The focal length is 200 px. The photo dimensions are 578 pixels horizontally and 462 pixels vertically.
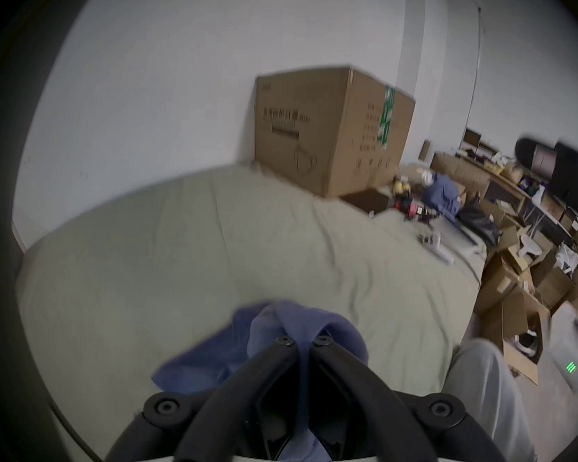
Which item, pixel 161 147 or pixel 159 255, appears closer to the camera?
pixel 159 255

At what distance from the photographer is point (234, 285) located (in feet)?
1.260

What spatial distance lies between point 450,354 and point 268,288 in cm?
41.3

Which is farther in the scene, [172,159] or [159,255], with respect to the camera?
[172,159]

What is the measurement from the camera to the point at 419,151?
74.60 inches

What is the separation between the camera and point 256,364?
6.8cm

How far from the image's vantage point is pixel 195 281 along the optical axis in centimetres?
38.2

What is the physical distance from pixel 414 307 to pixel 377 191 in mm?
629

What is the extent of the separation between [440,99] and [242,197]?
2.607 metres

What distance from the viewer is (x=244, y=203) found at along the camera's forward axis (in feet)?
2.169

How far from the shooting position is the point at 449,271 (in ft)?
1.457

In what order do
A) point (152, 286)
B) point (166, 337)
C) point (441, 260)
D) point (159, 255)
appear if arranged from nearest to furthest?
point (166, 337)
point (152, 286)
point (159, 255)
point (441, 260)

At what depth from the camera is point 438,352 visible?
26.0cm

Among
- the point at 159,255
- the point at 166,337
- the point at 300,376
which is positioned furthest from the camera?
the point at 159,255

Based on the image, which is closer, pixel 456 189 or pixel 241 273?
pixel 241 273

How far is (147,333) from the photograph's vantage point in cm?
27.0

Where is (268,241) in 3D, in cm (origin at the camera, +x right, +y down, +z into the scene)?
(-5.3, 2.7, 50.5)

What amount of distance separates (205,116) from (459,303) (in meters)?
1.235

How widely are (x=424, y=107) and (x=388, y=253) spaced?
6.980 feet

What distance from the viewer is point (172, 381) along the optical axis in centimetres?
21.1

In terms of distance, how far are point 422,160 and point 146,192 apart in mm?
2628

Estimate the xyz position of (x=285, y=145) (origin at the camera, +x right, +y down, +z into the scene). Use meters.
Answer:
(-0.019, -0.375, 0.811)

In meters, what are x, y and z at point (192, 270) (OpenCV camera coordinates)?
(-0.218, 0.086, 0.404)
